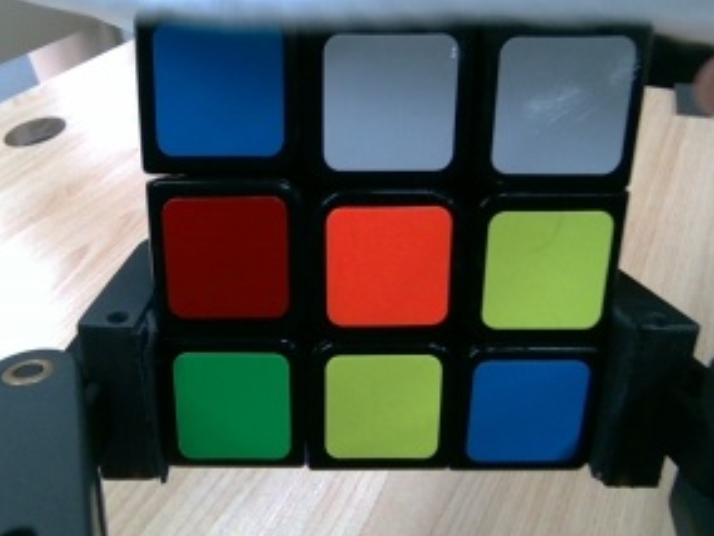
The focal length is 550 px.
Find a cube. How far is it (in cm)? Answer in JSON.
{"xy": [373, 265], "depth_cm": 7.3}
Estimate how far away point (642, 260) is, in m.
0.267
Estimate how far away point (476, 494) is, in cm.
18.9
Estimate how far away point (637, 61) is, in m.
0.066
